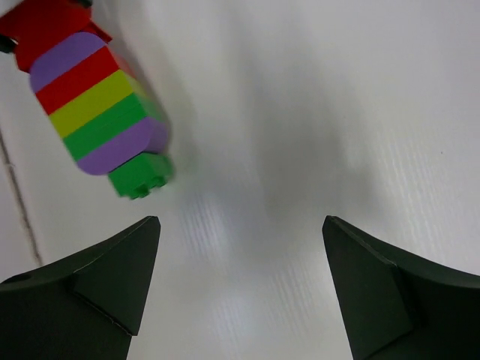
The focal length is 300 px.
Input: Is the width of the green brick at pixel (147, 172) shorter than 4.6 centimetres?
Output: yes
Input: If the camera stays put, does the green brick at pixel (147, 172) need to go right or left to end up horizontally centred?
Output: right
